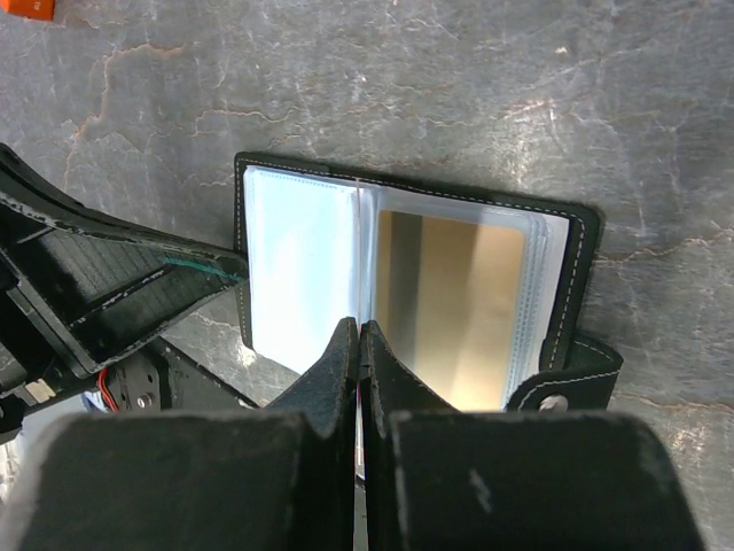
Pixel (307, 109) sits 0.19 m from the camera.
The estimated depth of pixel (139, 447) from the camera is 0.03 m.
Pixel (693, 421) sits 0.13 m from the camera.
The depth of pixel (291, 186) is 0.19 m.
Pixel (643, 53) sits 0.12 m from the camera.
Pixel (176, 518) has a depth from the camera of 0.03 m.
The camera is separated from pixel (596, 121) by 0.13 m.
